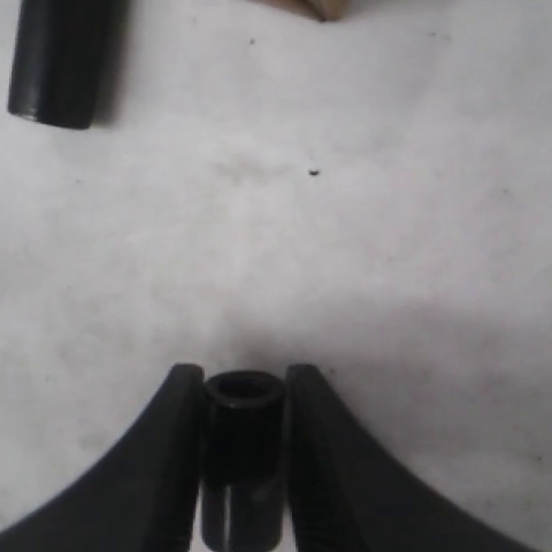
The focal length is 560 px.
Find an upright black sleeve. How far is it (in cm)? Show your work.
Location: (244, 459)
Edge pixels: (203, 460), (284, 461)
Span in pixels = √((284 − 203)² + (461 − 460)²) = 81 px
True span ≈ 1.6 cm
Depth = focal length × true span / span in pixels = 560 × 1.6 / 81 = 11.1 cm
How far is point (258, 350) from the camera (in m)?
0.126
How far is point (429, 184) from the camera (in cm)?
10.8
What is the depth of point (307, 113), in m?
0.114
